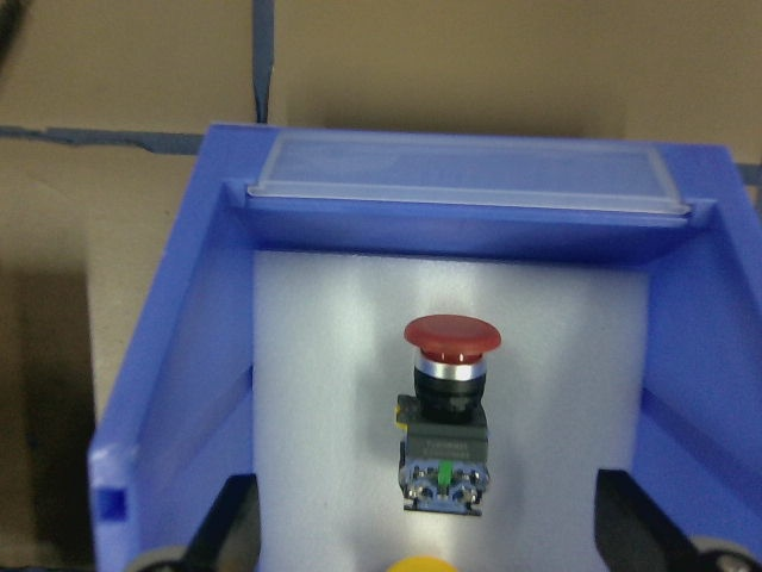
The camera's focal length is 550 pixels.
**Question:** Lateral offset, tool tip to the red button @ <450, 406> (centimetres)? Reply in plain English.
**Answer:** Relative to the jaws, the side-to-side position of the red button @ <450, 406> is 1.4cm right.

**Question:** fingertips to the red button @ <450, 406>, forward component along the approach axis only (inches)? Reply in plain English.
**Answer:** Depth-wise, along the approach, the red button @ <450, 406> lies in front of the fingers by 2.1in.

